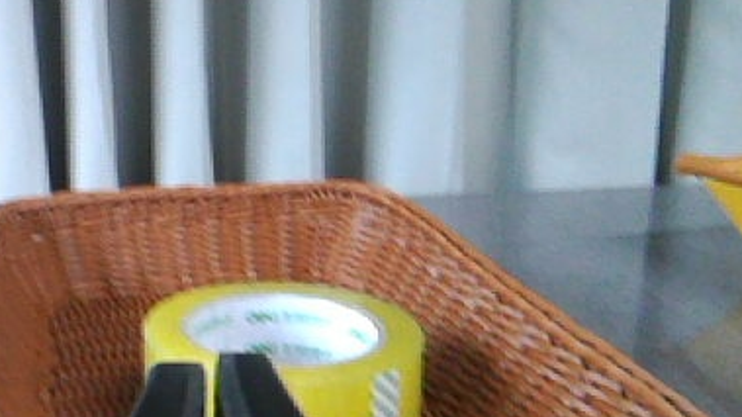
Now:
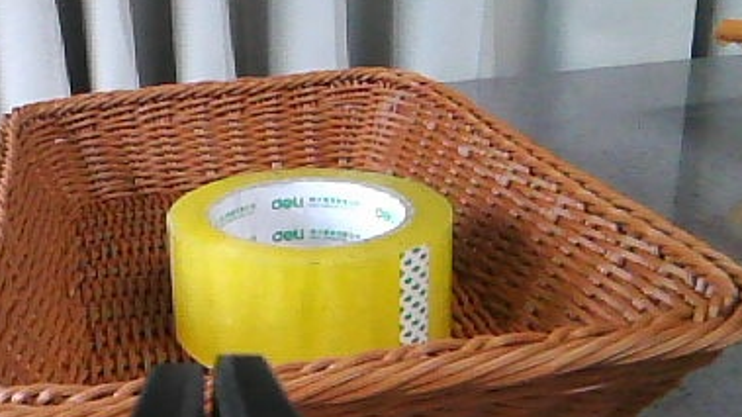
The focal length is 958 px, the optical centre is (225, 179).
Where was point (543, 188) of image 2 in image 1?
[510, 317]
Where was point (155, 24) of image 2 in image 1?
[137, 122]
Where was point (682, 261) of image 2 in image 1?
[643, 401]
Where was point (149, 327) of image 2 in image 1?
out of view
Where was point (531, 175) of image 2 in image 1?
[499, 302]
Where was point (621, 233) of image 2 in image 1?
[585, 368]
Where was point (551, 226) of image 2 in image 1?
[517, 355]
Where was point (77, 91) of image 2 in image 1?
[57, 185]
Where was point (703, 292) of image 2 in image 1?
out of view
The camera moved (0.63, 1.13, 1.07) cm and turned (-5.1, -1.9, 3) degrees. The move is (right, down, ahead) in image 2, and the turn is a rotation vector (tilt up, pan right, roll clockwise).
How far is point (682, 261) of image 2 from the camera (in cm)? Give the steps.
Match in image 1: (643, 401)
Lens distortion: small
Corrected for the turn = (643, 401) rotated by (5.1, 1.9, -3) degrees = (683, 293)
Shift in y = 293 - 261 = 32 px
Pixels from centre = 293 - 179 = 114 px
Depth = (focal length * move down - pixels from centre * move ahead) / shift = (958 * 1.13 - 114 * 1.07) / 32 = (1082.54 - 121.98) / 32 = 960.56 / 32 = 30.0 cm
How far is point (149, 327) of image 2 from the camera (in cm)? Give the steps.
Match in image 1: out of view, so can't triangulate
Estimated depth ~ 39.7 cm
